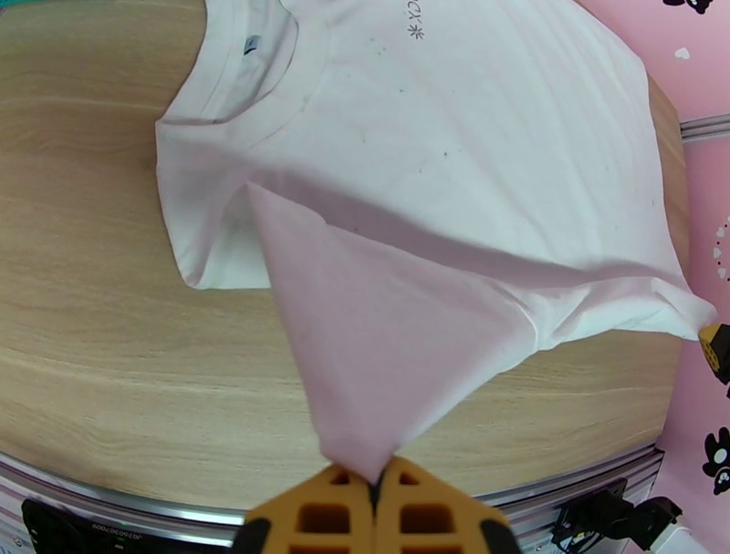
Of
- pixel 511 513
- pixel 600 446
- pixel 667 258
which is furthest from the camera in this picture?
pixel 667 258

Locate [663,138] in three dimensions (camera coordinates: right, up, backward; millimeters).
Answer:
(547, 273, -502)

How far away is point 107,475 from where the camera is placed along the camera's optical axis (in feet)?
0.64

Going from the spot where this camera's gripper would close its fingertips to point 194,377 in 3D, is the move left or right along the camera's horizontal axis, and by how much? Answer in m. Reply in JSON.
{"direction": "left", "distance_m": 0.116}

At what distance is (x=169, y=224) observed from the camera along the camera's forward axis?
8.46 inches

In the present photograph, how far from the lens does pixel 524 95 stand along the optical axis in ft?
1.10

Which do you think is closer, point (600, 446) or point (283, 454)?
point (283, 454)

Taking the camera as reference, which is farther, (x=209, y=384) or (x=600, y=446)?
(x=600, y=446)

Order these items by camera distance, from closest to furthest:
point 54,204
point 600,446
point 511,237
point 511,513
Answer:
point 54,204 < point 511,237 < point 511,513 < point 600,446

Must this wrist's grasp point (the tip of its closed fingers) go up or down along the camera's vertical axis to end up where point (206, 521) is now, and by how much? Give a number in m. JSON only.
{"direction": "down", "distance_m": 0.130}

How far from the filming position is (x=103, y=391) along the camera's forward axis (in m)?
0.20

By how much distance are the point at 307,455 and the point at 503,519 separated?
0.732 ft

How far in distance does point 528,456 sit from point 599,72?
1.702 ft

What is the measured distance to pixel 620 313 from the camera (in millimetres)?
370

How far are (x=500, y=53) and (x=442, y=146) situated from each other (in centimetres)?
15.0

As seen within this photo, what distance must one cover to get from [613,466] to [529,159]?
0.48 meters

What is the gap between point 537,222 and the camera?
1.115 ft

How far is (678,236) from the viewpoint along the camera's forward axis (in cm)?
51.5

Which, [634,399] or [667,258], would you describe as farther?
[667,258]

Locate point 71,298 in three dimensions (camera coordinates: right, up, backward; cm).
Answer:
(-19.3, -0.9, -18.8)

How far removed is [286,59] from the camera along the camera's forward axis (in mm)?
240

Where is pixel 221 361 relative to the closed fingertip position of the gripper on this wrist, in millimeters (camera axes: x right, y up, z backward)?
(-99, -1, -142)

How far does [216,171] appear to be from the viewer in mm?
226

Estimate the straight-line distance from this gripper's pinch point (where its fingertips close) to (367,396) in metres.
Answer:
0.02

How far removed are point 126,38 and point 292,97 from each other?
5.76 inches

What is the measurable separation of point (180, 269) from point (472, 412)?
0.26m

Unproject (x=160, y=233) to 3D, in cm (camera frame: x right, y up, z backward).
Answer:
(-13.3, 3.2, -21.4)
